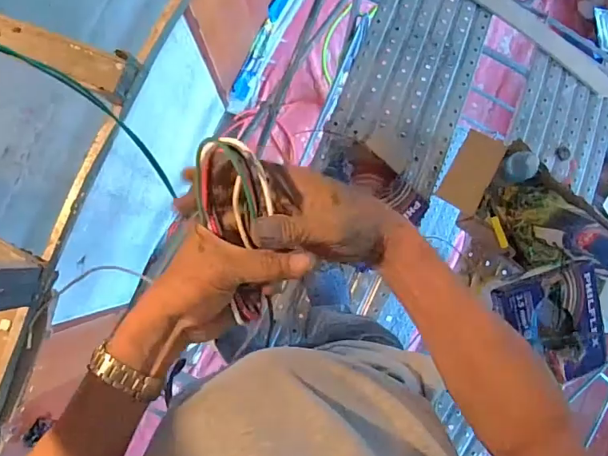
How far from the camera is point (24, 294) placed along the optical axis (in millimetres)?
473

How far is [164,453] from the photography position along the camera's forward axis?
0.339m

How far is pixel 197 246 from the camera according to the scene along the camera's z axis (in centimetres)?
37.3

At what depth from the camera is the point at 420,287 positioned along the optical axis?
0.405 meters

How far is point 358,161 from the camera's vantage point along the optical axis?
4.915 feet

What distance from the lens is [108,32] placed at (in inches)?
63.09

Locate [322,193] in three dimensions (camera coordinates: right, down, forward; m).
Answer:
(0.015, -0.027, 0.393)

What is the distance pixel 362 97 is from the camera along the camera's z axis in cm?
158.2

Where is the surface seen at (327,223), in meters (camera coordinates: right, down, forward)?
(0.018, -0.004, 0.372)

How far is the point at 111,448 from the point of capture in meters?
0.351

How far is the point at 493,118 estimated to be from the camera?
4528 millimetres

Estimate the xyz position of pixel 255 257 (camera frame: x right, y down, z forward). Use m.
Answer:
(-0.036, 0.022, 0.362)
